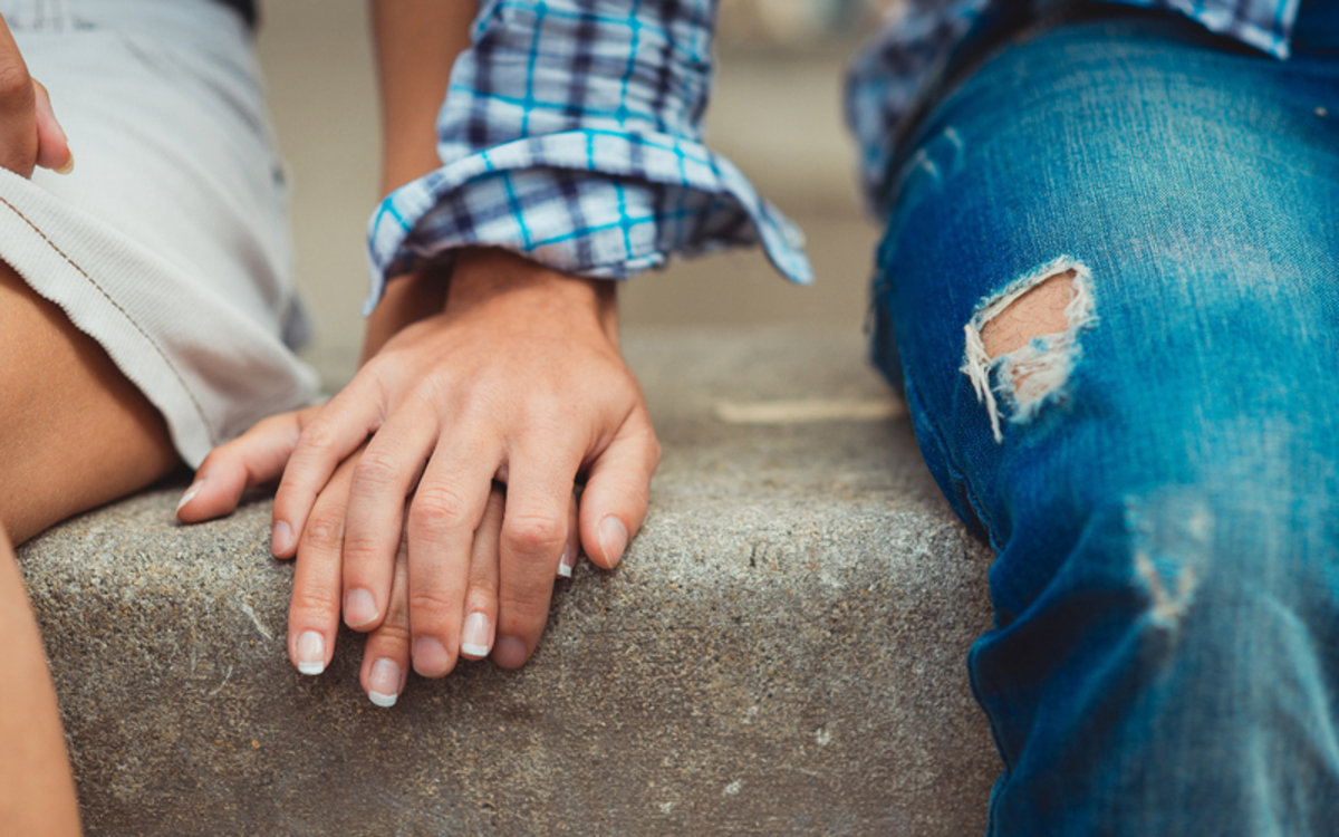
Query: The shirt cuff located at (581,207) length in mm? Return JSON.
Result: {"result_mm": 145}
Query: Tell me how far into the scene the shirt cuff located at (581,207) sits, measured from the camera. I need it in mm. Return JSON.
Result: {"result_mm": 355}
